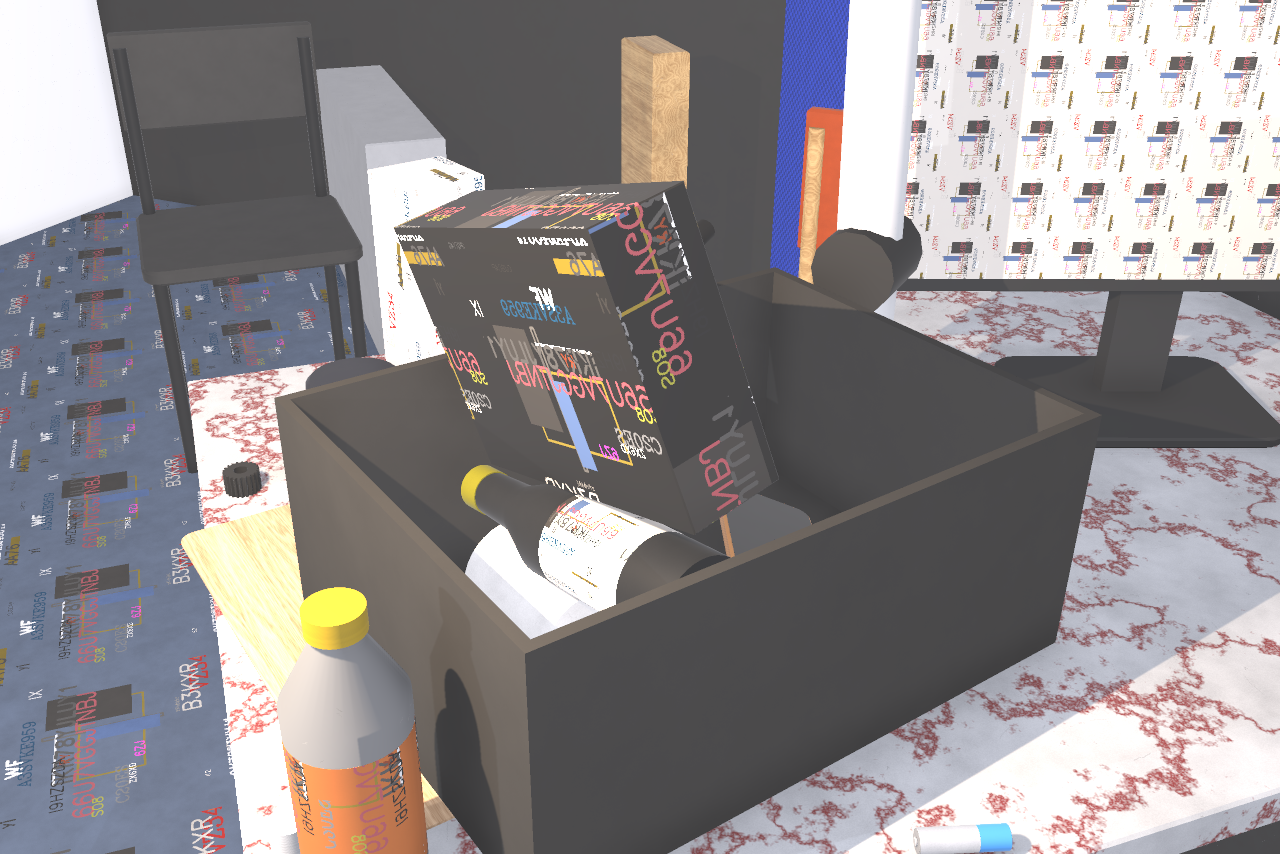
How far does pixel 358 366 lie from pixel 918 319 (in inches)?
22.92

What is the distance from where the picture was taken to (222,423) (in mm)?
1094

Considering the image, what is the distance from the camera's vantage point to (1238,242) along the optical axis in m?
1.064

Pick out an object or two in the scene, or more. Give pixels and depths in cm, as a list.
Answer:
- box (594, 345): 61.5 cm
- battery (962, 839): 66.0 cm

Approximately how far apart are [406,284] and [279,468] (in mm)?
191

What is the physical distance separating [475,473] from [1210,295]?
94.6cm

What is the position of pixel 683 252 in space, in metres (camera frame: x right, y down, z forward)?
(0.021, -0.084, 0.599)

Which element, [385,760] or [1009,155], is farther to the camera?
[1009,155]

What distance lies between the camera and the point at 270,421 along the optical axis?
109.8cm

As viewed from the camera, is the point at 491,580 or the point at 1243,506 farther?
the point at 1243,506

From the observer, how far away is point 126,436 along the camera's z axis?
282.9 centimetres

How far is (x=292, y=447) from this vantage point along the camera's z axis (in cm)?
75.5

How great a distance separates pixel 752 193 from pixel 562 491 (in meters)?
2.818

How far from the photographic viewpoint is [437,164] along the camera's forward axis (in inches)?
42.83

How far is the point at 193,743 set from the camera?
194.8 cm

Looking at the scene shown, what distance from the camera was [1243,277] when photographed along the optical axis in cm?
107.9

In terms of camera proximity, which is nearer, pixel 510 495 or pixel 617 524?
pixel 617 524

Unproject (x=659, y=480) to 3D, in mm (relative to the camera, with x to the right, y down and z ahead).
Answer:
(10, 27, 629)
